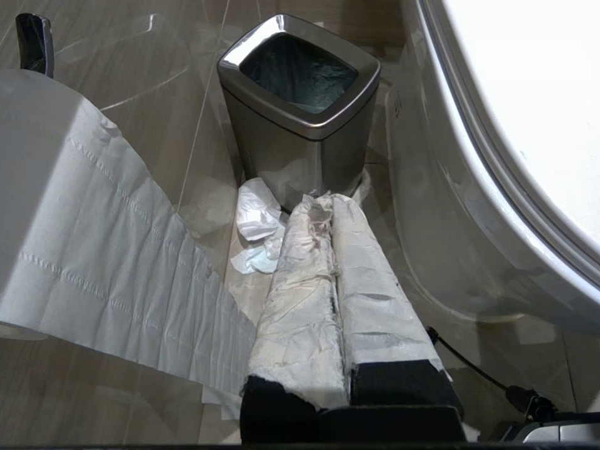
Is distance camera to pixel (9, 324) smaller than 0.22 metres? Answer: Yes.
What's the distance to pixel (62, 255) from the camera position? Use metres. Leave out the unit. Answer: 0.166
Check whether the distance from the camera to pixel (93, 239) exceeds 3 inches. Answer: Yes.
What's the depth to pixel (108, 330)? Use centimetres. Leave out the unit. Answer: 20.2
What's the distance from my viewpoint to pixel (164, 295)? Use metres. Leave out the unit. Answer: 0.265
